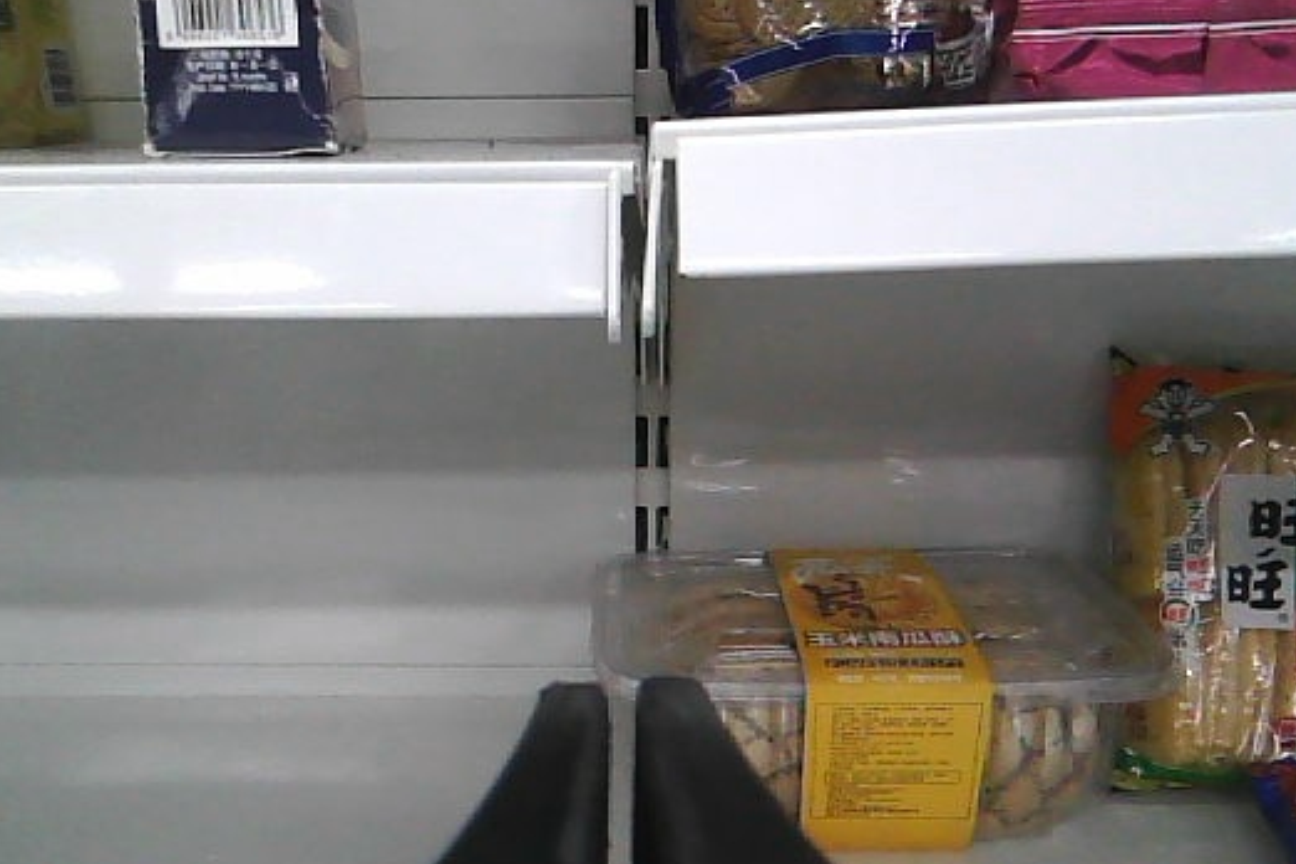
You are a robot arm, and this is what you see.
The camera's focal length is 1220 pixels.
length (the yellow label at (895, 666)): 14.3 centimetres.
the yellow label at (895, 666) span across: 7.4 centimetres.
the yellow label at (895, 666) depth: 49.2 centimetres.
